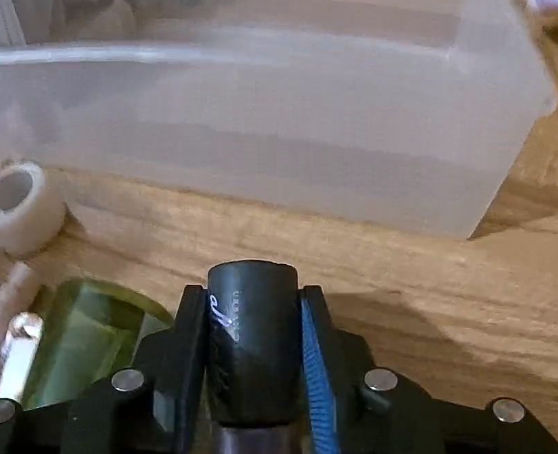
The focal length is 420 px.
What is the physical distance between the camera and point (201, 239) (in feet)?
0.563

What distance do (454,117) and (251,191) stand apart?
89 millimetres

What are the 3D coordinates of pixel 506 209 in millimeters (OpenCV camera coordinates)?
(103, -6, 171)

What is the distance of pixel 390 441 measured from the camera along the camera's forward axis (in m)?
0.065

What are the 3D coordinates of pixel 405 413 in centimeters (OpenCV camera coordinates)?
(2.4, 3.5, 7.2)

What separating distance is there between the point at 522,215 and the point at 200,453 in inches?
6.36

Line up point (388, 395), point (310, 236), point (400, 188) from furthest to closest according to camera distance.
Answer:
point (310, 236)
point (400, 188)
point (388, 395)

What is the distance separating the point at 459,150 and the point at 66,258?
0.161 meters

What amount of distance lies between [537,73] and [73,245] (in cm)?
19.2

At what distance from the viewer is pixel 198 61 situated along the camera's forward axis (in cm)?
12.1

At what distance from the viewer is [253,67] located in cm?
11.9

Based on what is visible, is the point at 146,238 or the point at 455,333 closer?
the point at 455,333

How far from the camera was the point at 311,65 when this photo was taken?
0.114 meters

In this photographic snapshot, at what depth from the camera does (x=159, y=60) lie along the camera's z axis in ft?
0.408

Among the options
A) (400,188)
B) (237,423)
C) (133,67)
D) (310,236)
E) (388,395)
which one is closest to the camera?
(388,395)

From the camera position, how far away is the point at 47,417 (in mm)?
71

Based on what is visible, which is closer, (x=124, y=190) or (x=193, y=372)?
(x=193, y=372)

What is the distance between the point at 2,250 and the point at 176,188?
9.1 centimetres

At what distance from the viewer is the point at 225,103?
0.136 m

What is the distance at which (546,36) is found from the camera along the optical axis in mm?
263

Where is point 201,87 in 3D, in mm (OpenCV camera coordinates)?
(-25, -45, 131)

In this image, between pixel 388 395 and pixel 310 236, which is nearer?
pixel 388 395

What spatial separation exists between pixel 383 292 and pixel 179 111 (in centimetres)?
9.9
